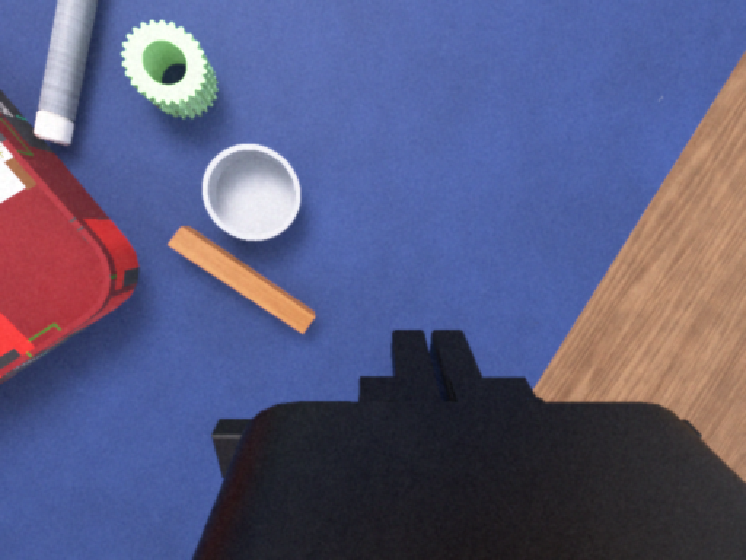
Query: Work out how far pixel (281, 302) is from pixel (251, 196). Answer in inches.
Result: ~1.8 inches
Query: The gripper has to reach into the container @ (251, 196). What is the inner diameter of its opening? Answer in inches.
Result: ~1.3 inches
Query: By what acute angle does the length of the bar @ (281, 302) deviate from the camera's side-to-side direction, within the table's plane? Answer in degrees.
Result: ~38°
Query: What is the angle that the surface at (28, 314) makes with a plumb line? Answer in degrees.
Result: ~90°
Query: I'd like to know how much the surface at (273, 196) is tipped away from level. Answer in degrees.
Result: ~0°
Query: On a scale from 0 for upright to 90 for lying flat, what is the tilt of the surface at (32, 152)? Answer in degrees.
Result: ~0°
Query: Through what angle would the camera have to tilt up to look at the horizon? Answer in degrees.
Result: ~76°
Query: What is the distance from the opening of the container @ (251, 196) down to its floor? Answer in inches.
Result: ~0.5 inches
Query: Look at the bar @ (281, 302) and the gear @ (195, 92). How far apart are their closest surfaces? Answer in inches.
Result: ~1.6 inches
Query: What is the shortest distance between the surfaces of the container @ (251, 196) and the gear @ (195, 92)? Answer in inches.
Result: ~0.7 inches
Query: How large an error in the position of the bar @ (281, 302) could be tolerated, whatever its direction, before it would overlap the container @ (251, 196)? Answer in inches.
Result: ~0.3 inches
